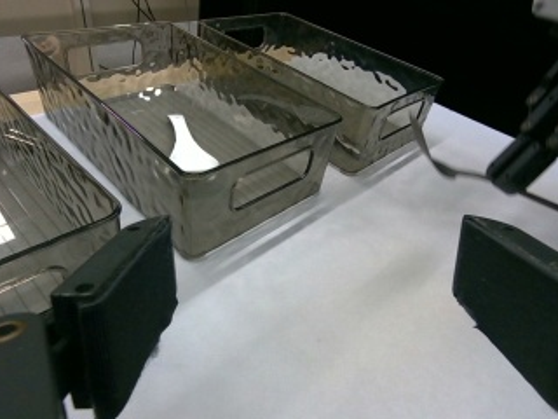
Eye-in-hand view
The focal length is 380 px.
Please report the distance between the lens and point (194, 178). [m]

Somewhere near 0.224 meters.

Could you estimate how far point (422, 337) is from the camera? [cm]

Close to 25.0 centimeters.

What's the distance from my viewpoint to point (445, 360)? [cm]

I'd say 23.8 centimeters.

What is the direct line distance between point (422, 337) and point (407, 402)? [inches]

Best guess: 1.9 inches.

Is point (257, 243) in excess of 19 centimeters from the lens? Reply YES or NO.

YES

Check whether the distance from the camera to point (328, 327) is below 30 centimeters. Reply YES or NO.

YES

